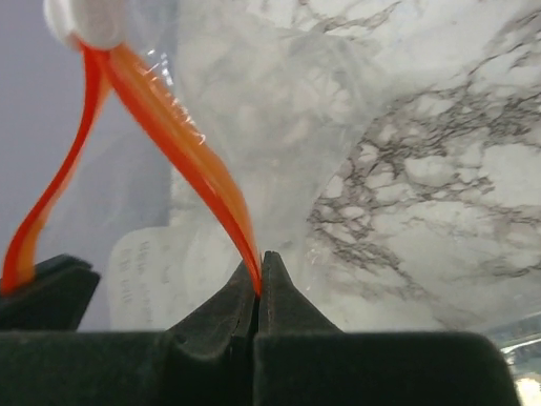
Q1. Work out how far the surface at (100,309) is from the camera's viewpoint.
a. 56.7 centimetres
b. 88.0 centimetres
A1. a

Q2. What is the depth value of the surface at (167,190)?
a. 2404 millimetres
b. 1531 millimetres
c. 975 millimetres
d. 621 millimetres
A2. d

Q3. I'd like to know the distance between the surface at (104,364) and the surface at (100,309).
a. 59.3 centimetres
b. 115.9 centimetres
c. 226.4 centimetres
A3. a

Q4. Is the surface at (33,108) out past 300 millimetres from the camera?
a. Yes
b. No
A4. a

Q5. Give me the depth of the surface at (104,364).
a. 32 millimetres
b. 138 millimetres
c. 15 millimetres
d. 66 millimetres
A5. a

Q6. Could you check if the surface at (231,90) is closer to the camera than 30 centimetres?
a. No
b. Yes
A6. a

